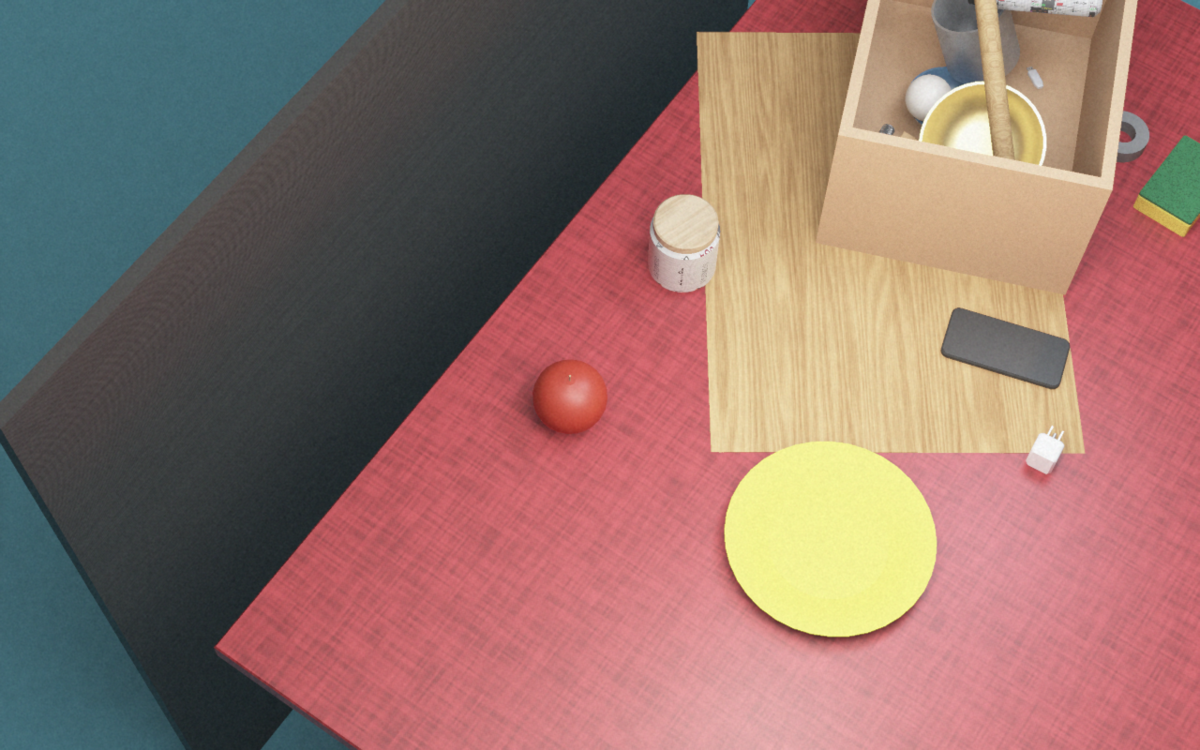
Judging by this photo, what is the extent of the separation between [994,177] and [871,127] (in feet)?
0.99

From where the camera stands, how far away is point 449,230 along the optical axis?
2.43m

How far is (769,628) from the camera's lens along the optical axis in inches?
79.36

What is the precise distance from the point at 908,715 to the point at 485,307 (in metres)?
0.99

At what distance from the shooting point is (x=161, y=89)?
347.7cm

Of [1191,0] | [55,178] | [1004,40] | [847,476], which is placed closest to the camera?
[847,476]

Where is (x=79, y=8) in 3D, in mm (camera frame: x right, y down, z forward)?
(-989, -695, 3565)

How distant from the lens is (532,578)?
204.0 cm

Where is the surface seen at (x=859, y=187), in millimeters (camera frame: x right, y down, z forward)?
(294, -213, 2130)

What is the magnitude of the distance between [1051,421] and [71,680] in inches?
63.54

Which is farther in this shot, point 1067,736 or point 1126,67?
point 1126,67

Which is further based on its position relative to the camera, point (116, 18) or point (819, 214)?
point (116, 18)

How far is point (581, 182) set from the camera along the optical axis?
277.4cm

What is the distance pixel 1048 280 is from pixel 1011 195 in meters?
0.17

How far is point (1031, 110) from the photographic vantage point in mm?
2177

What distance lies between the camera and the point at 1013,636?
6.612ft

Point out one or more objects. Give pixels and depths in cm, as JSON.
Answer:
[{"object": "jar", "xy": [683, 243], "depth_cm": 213.1}, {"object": "phone", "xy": [1005, 348], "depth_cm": 217.4}]

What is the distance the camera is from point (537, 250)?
2767 mm
